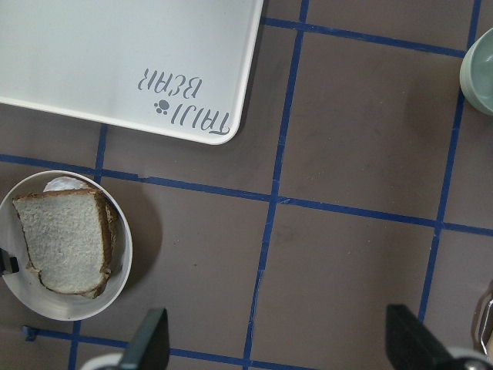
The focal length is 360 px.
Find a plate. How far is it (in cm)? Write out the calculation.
Pixel: (64, 307)
Endpoints: (66, 171), (66, 320)
Apparent size = 320 - 171 = 149 px
Actual size ~ 20.1 cm
Distance = focal length * actual size / apparent size = 360 * 20.1 / 149 = 48.6 cm
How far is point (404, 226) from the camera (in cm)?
50.0
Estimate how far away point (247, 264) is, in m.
0.500
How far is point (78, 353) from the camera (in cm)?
50.5
